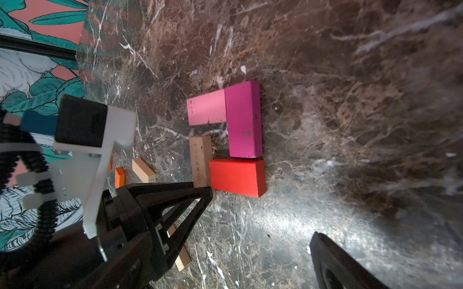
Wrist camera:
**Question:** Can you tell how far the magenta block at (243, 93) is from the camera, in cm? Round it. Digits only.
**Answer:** 14

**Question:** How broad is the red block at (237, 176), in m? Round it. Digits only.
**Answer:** 0.03

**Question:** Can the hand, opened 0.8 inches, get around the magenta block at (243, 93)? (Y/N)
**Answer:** N

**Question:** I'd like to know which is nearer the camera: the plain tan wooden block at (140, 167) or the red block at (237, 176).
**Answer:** red block

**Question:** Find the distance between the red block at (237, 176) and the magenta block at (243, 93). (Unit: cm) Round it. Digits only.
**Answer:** 7

